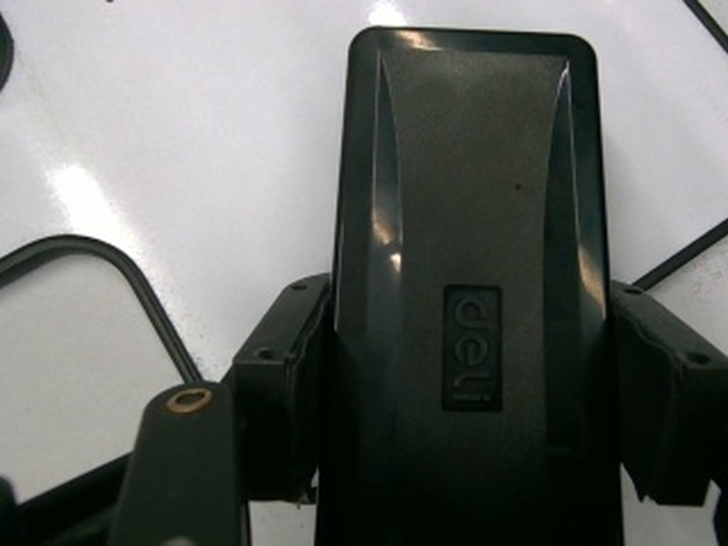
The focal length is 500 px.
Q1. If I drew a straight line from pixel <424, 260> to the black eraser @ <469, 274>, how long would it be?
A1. ~0.7 centimeters

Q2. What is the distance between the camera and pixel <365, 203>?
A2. ~8.0 centimeters

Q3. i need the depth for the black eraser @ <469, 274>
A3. ~7.5 centimeters

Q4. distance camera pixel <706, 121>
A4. ~11.8 centimeters

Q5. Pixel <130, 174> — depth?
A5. ~12.3 centimeters

